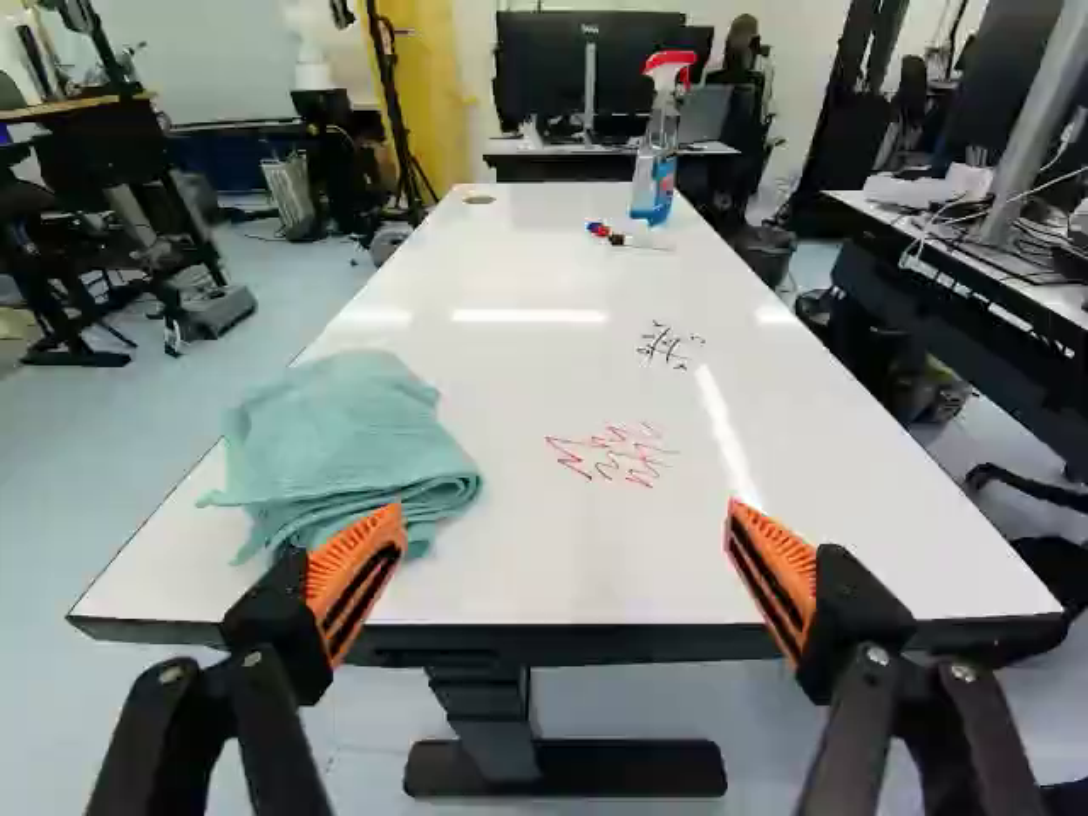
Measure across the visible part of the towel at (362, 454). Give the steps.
Actual size ≈ 16.5 cm
Opposite edges: (225, 459), (466, 452)
Size in pixels = √((466 − 225)² + (459 − 452)²) = 241 px
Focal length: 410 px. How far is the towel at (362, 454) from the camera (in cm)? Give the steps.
Distance from the camera = focal length × actual size / size in pixels = 410 × 16.5 / 241 = 28.1 cm
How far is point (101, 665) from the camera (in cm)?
89.7
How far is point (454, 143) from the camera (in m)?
4.24
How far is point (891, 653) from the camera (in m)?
0.11
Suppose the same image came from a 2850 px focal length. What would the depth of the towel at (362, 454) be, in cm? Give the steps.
Distance from the camera = focal length × actual size / size in pixels = 2850 × 16.5 / 241 = 195.1 cm
